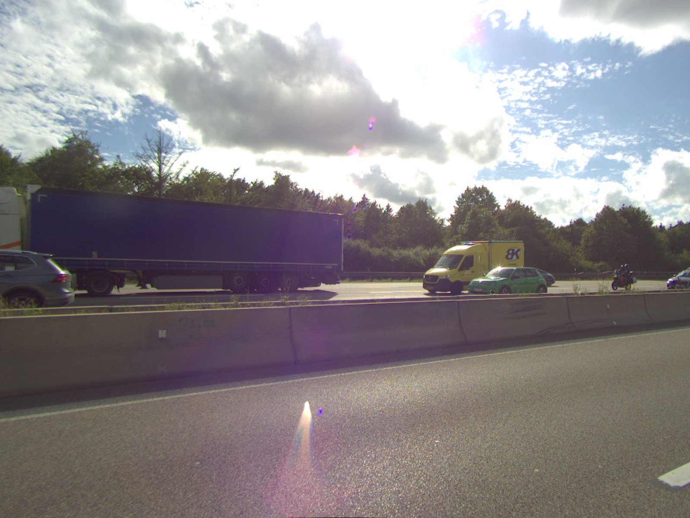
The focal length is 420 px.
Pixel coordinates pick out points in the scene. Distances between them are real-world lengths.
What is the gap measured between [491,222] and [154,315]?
50826 millimetres

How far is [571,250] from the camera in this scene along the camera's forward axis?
56272 mm

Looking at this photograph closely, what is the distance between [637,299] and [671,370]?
645 cm

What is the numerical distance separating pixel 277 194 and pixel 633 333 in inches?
2405

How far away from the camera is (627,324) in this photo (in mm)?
10541

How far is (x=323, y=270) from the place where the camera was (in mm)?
22731

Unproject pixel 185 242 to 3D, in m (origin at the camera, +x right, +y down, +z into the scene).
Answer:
(-6.99, -0.67, 18.55)

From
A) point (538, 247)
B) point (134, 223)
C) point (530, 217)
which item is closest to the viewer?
point (134, 223)

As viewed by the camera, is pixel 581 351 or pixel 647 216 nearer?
pixel 581 351

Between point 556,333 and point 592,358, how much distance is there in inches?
87.5

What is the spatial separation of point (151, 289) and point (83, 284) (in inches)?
332

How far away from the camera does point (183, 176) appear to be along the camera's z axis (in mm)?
55775

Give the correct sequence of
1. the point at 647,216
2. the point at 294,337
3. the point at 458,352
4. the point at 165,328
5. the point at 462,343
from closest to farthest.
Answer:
the point at 165,328
the point at 294,337
the point at 458,352
the point at 462,343
the point at 647,216

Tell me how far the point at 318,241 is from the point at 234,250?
4440 mm

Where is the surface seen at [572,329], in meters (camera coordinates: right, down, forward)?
(5.18, 1.53, 9.68)

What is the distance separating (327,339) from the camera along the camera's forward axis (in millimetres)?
6665

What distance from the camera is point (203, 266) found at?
19.2 m

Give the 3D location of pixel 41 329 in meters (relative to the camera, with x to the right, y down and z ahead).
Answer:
(-3.48, 0.77, 4.83)

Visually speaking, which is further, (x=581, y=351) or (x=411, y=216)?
(x=411, y=216)

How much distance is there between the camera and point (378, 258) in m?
41.8

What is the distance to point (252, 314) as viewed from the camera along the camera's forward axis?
6.13 metres

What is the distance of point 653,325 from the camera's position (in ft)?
34.7

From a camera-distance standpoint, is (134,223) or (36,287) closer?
(36,287)
